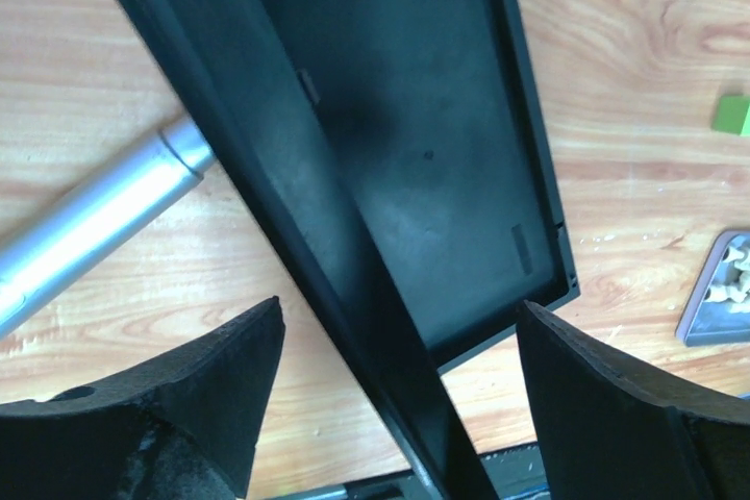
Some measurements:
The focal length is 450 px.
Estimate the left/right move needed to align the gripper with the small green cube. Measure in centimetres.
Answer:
right: 24.6 cm
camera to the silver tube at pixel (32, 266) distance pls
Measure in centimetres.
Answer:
about 20.2 cm
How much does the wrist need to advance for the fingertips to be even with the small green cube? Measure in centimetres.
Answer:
about 20.1 cm
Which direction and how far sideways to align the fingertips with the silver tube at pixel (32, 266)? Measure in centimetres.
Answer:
left: 16.7 cm
